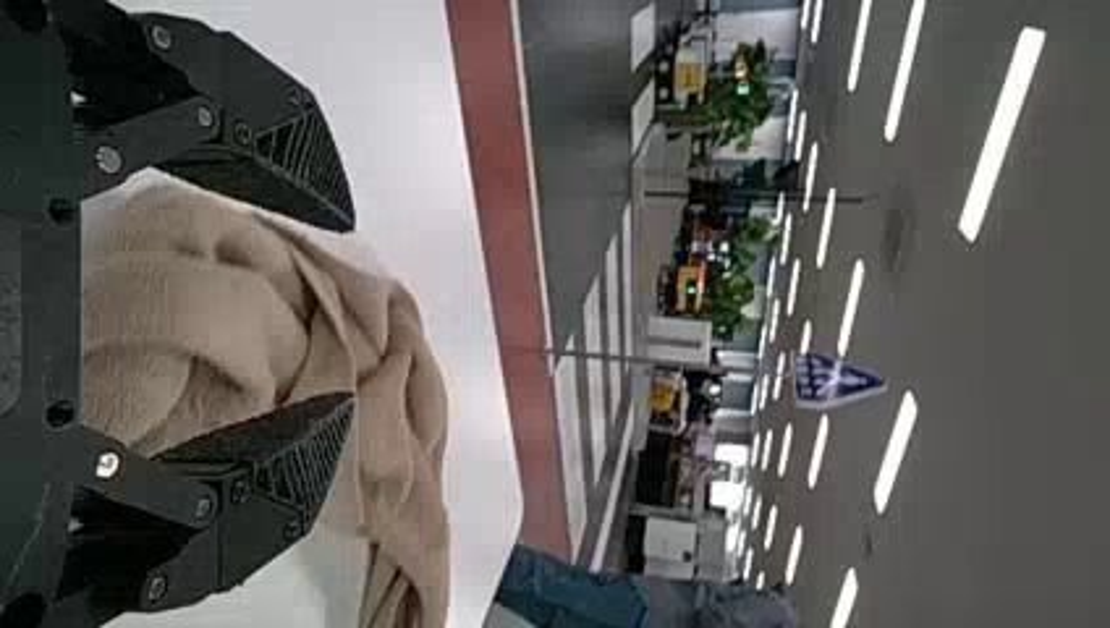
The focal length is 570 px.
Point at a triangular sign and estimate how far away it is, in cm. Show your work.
Pixel: (836, 380)
Opposite edges: (797, 379), (880, 379)
Apparent span = 880 − 797 = 83 px
Physical span ≈ 46.6 cm
Distance from the camera = focal length × physical span ÷ apparent span = 570 × 46.6 ÷ 83 = 320.0 cm
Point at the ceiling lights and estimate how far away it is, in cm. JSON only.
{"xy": [1003, 129], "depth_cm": 335.0}
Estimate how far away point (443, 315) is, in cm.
56.2
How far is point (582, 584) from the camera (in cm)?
240.4
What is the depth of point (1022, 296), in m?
3.104
